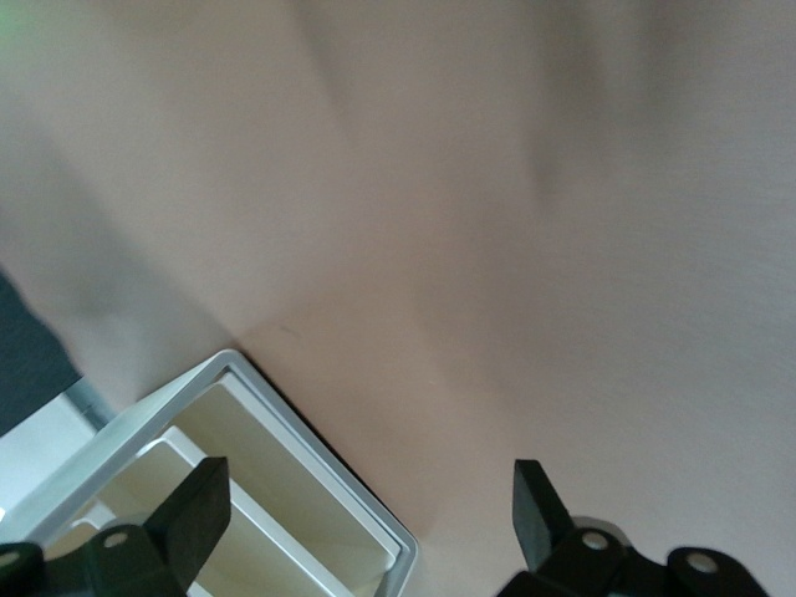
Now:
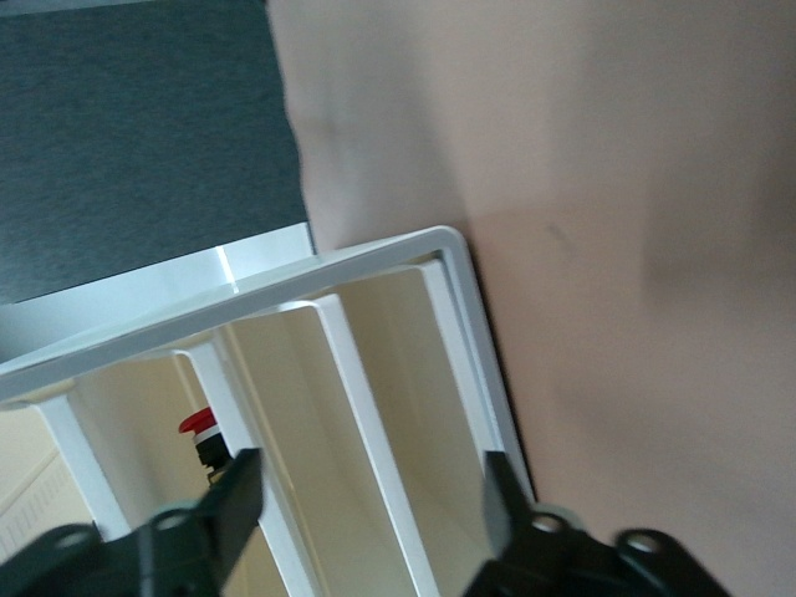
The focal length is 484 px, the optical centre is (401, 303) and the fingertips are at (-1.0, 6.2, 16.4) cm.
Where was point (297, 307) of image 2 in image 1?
[151, 447]
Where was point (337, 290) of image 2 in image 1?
[173, 422]
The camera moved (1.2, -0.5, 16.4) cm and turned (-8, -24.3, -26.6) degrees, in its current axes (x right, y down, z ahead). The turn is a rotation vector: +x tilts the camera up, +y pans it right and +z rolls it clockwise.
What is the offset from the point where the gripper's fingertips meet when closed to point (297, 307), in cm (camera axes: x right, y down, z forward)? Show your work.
Same point in image 1: (151, 447)
Lens distortion: small
Corrected for the turn = (151, 447) rotated by (8, 24.3, 26.6) degrees = (354, 299)
Shift in x = 354 - 297 = 57 px
Pixels from centre = 354 - 401 = -47 px
Depth = (focal length * move right - pixels from centre * move ahead) / shift = (484 * 1.2 - (-47) * 16.4) / 57 = (580.8 - (-770.8)) / 57 = 1351.6 / 57 = 23.7 cm
Right of the camera = (x - centre x) * depth / focal length = (297 - 401) * 23.7 / 484 = -5.1 cm
Down from the camera = (y - centre y) * depth / focal length = (307 - 303) * 23.7 / 484 = 0.2 cm
Offset = (right, down, depth) - fingertips = (-5.1, 0.2, 23.7) - (-1.0, 6.2, 16.4) = (-4.1, -6.0, 7.3) cm
Would closing now pinch that exact spot? no
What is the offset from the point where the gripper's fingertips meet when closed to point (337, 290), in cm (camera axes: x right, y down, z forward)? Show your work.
Same point in image 1: (173, 422)
Lens distortion: too large to triangulate
Depth: about 25.7 cm
Right of the camera = (x - centre x) * depth / focal length = (337 - 401) * 25.7 / 484 = -3.4 cm
Down from the camera = (y - centre y) * depth / focal length = (290 - 303) * 25.7 / 484 = -0.7 cm
Offset = (right, down, depth) - fingertips = (-3.4, -0.7, 25.7) - (-1.0, 6.2, 16.4) = (-2.4, -6.9, 9.3) cm
Would closing now pinch that exact spot? no
